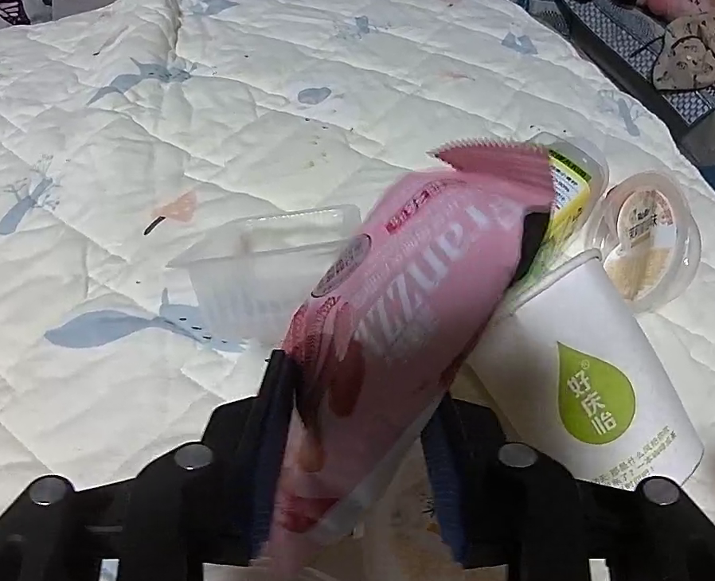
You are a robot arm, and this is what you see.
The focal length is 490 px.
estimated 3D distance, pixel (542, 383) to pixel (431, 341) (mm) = 63
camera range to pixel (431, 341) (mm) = 92
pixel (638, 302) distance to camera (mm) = 202
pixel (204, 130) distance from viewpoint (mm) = 273
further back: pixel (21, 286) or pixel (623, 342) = pixel (21, 286)
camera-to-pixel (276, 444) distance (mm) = 95
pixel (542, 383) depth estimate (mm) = 137
